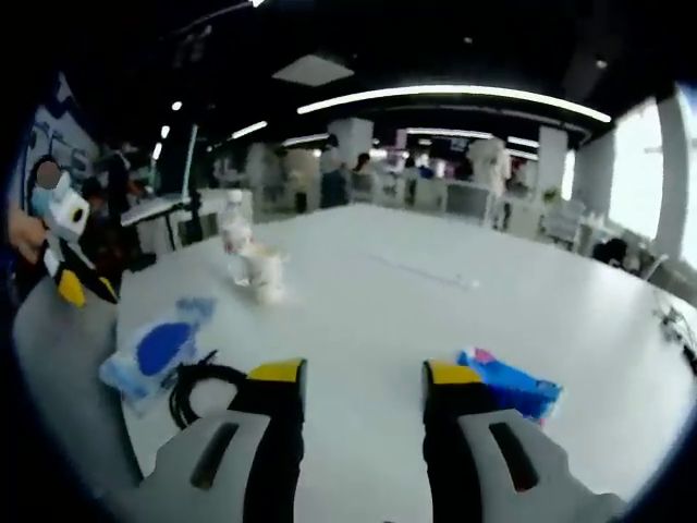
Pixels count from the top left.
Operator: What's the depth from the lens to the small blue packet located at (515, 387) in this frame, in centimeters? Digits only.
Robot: 17
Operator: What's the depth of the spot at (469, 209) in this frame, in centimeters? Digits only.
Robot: 177
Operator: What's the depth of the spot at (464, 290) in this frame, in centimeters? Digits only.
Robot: 41
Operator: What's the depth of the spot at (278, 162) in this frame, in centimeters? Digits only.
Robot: 468
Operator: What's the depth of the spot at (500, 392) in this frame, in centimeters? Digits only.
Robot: 17
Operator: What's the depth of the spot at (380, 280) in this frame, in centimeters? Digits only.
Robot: 44
